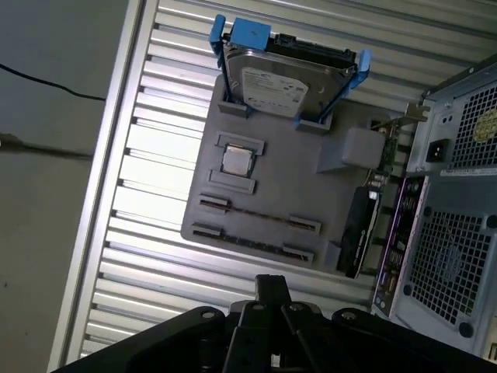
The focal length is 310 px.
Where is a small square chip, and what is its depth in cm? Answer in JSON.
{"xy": [235, 161], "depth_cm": 36.2}
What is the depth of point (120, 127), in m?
0.376
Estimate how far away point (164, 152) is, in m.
0.377
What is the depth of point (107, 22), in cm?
115.4
